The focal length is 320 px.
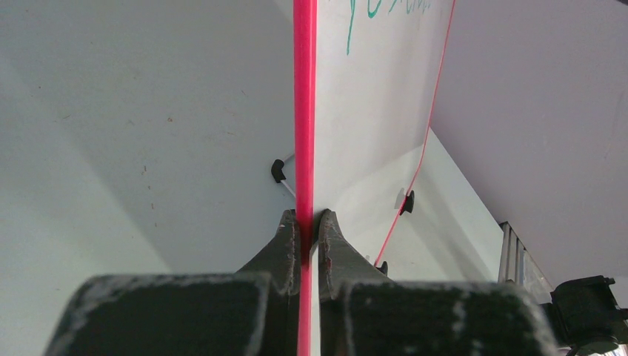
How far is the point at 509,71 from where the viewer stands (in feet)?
2.171

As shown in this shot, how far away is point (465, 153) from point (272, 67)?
542 mm

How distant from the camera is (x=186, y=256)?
0.234 m

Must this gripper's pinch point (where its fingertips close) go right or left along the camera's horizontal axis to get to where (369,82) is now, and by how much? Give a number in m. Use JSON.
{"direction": "right", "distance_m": 0.027}

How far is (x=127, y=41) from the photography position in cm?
29.0

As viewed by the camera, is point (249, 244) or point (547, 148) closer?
point (249, 244)

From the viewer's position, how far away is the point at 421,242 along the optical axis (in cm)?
46.6

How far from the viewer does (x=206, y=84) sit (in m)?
0.331

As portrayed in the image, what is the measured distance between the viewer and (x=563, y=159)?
2.181 ft

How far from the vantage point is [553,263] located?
0.745m

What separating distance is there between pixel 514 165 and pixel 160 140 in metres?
0.734

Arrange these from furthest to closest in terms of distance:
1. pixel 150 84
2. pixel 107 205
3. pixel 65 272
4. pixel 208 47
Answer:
pixel 208 47 > pixel 150 84 > pixel 107 205 > pixel 65 272

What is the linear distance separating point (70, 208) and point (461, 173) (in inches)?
30.39

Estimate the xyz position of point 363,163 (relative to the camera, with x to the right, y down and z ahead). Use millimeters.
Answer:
(27, -8, 182)

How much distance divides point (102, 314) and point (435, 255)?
0.498 m

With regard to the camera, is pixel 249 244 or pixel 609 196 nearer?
pixel 249 244

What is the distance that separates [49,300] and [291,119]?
0.290 metres

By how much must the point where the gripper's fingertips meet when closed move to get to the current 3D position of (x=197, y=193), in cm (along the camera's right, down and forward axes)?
(-9.7, -0.6, 11.5)

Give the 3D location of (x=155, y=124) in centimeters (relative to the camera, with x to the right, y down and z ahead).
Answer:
(-13.6, -4.6, 26.9)

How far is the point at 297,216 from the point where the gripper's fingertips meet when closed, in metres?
0.022

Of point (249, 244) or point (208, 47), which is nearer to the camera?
point (249, 244)

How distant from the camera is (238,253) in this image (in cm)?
26.4

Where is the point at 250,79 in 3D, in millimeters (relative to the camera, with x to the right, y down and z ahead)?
(-79, -119, 384)

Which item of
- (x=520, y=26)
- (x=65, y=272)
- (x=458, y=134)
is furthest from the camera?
(x=458, y=134)

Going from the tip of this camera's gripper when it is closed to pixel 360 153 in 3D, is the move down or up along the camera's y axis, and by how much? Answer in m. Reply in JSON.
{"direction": "up", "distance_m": 0.032}

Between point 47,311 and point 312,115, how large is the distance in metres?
0.183

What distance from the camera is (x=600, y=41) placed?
1.890 feet
